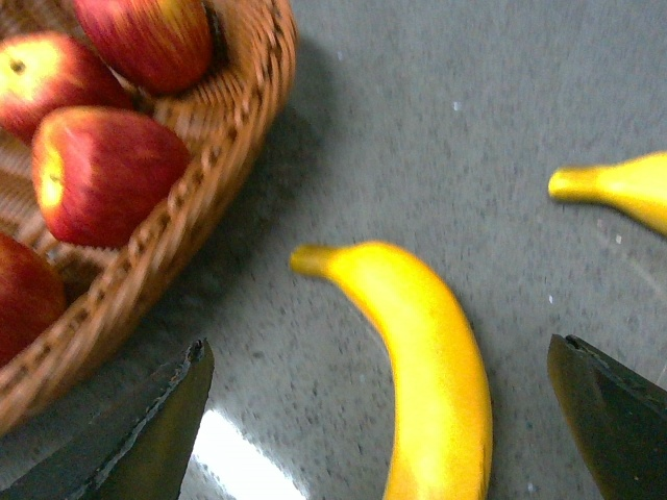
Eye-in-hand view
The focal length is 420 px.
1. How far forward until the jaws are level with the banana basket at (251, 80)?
Roughly 130mm.
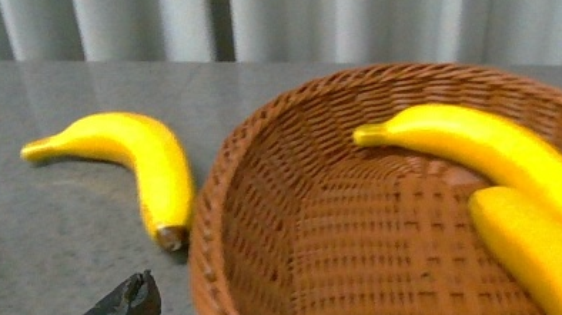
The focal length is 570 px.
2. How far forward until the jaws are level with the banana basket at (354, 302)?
Roughly 144mm.
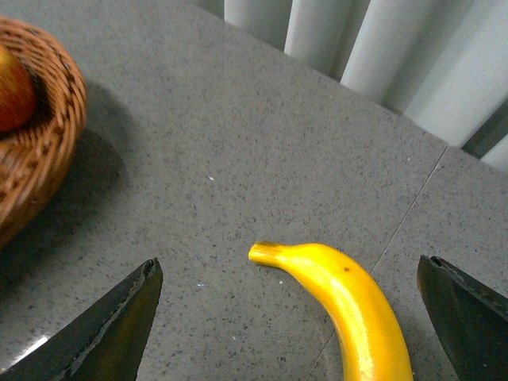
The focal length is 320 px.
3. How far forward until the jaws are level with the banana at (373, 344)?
Roughly 37mm.
